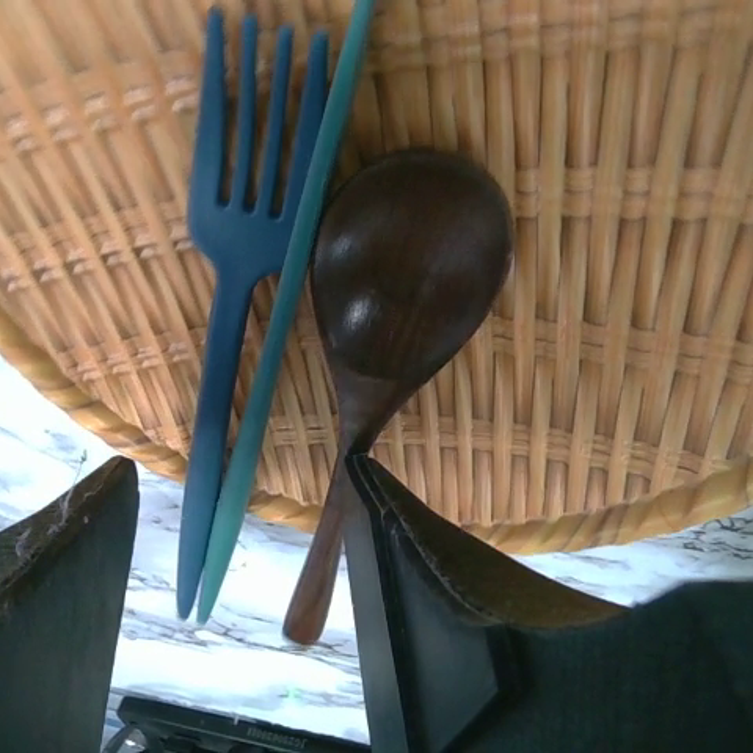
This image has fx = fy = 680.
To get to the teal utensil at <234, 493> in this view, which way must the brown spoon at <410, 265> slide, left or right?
left

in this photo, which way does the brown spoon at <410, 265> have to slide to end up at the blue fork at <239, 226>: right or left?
left

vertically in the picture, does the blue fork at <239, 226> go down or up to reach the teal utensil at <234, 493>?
down

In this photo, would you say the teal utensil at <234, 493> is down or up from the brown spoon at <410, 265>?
down

